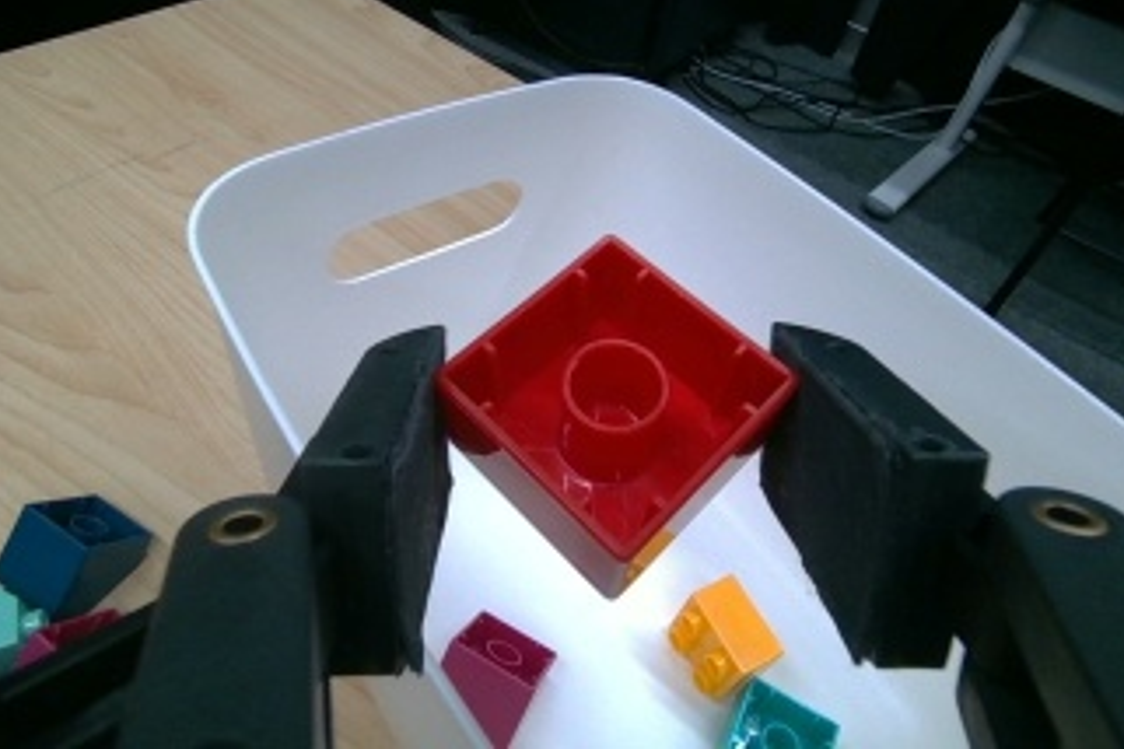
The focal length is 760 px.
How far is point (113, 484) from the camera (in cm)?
30.5
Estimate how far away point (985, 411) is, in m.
0.228
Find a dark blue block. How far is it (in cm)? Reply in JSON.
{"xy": [75, 547], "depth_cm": 25.6}
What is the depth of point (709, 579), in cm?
30.8
